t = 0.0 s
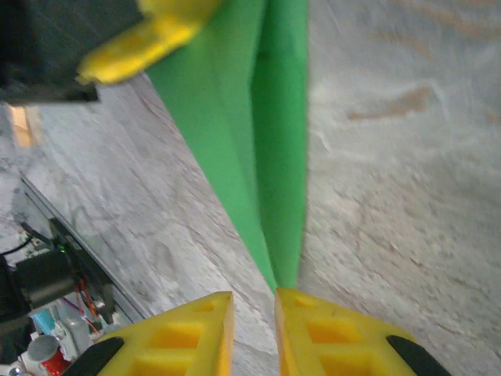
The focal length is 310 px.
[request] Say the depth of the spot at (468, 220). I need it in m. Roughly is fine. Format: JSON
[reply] {"answer_m": 0.08}
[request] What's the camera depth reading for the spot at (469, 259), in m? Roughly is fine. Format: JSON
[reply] {"answer_m": 0.08}
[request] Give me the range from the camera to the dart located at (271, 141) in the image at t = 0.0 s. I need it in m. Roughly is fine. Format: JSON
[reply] {"answer_m": 0.12}
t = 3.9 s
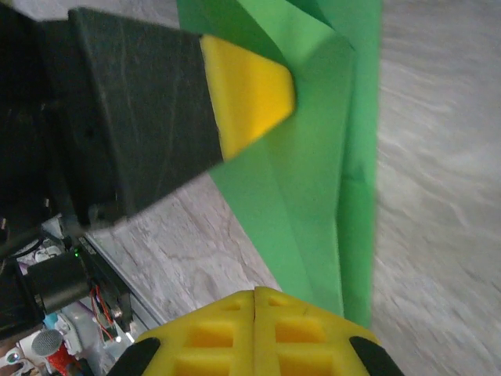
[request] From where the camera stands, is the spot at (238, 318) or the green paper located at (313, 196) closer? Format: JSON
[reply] {"answer": "spot at (238, 318)"}
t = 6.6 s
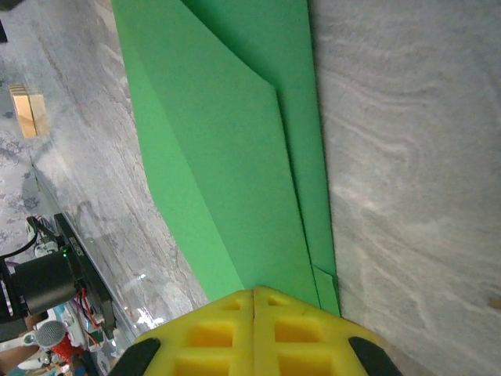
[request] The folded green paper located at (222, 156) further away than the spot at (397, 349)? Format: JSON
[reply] {"answer": true}
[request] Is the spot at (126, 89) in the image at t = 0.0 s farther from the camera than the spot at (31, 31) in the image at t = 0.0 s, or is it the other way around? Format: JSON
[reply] {"answer": "spot at (126, 89) in the image at t = 0.0 s"}
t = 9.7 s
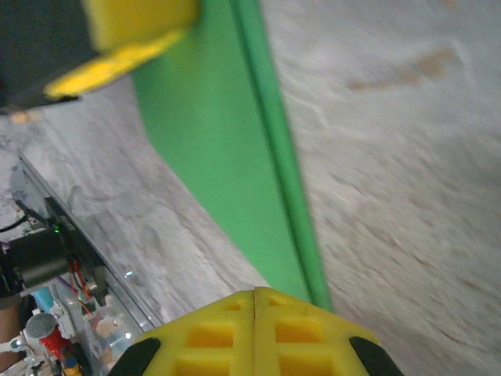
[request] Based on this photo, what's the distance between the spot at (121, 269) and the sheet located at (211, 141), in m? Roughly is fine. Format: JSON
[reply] {"answer_m": 0.21}
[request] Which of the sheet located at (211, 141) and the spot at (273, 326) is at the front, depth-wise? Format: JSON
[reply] {"answer": "spot at (273, 326)"}
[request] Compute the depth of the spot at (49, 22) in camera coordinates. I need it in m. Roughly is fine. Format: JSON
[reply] {"answer_m": 0.09}
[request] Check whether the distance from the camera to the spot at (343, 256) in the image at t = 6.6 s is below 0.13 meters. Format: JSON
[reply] {"answer": true}
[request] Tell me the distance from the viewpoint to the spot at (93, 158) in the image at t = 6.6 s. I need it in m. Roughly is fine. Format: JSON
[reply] {"answer_m": 0.21}
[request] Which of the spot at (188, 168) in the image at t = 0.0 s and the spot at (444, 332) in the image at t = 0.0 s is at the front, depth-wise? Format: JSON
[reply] {"answer": "spot at (444, 332) in the image at t = 0.0 s"}
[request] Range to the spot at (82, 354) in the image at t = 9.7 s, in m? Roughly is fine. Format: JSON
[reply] {"answer_m": 0.65}
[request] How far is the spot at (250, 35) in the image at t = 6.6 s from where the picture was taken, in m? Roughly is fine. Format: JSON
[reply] {"answer_m": 0.06}
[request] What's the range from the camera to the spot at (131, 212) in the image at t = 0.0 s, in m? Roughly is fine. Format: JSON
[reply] {"answer_m": 0.24}
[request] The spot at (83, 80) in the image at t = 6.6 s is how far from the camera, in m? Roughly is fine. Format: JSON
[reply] {"answer_m": 0.18}
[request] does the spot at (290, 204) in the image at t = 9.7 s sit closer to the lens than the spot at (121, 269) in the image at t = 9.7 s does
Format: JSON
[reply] {"answer": true}
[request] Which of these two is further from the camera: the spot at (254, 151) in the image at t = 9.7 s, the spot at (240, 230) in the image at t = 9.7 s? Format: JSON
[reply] {"answer": "spot at (240, 230) in the image at t = 9.7 s"}
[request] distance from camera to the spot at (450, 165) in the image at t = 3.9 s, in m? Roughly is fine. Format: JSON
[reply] {"answer_m": 0.08}
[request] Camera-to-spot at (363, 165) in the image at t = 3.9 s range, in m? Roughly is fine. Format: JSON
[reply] {"answer_m": 0.10}
